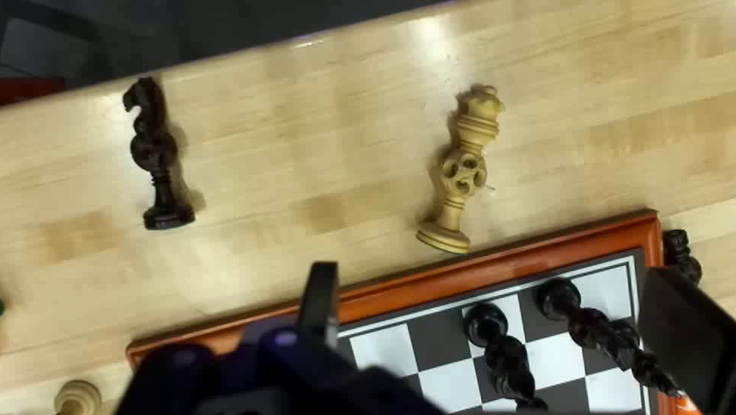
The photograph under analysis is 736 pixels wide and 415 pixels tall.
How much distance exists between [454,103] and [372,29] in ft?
0.229

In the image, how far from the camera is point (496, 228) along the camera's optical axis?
1.267 ft

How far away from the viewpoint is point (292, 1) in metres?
1.185

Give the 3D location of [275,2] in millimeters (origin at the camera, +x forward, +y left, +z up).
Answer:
(1184, 192, 428)

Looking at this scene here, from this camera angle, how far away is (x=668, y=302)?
14.2 centimetres

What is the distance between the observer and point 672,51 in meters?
0.367

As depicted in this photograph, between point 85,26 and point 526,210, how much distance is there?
3.627 ft

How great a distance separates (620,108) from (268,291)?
27.1 centimetres

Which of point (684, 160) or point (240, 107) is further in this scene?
point (684, 160)

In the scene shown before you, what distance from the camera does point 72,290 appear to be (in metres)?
0.372

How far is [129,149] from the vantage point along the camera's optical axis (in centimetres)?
35.1

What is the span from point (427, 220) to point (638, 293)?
16.2 centimetres

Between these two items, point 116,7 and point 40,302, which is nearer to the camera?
point 40,302

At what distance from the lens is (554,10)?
0.354 meters

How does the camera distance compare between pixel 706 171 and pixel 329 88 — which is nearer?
pixel 329 88

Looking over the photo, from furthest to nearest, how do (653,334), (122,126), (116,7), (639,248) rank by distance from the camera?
(116,7) > (639,248) > (122,126) > (653,334)

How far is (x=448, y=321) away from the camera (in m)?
0.379

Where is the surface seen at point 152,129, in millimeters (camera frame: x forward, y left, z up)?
(341, 129, 46)

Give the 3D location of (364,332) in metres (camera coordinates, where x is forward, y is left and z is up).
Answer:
(0.376, 0.002, -0.085)

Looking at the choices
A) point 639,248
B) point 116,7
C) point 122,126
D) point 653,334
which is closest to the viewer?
point 653,334

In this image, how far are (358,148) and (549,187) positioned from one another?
0.136m

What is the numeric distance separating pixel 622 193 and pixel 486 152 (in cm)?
10.6

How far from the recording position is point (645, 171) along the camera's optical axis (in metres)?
0.386
